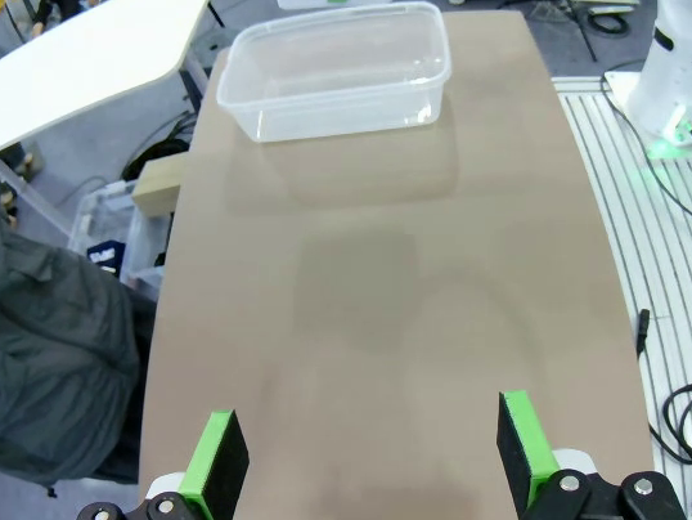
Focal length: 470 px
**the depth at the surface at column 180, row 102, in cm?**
230.9

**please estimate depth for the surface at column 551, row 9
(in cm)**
208.8

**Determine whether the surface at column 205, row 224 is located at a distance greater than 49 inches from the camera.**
Nope

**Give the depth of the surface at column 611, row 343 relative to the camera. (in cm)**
46.7

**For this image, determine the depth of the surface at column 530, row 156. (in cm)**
60.7

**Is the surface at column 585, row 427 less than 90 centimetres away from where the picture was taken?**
Yep

